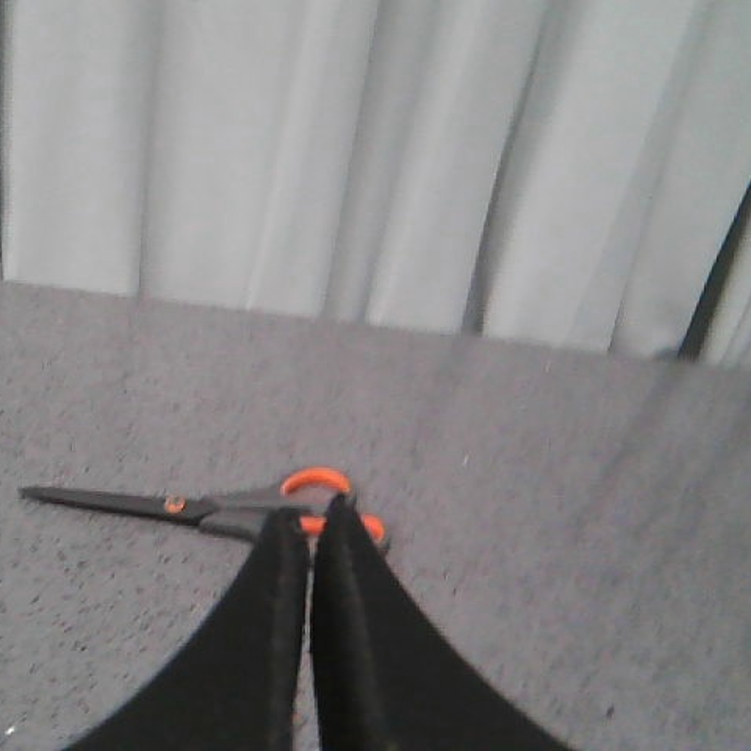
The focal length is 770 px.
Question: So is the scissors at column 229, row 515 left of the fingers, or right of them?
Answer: Left

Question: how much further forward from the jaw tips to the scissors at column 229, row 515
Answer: 10.4 in

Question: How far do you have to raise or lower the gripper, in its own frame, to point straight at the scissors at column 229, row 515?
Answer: Down: 6.4 in

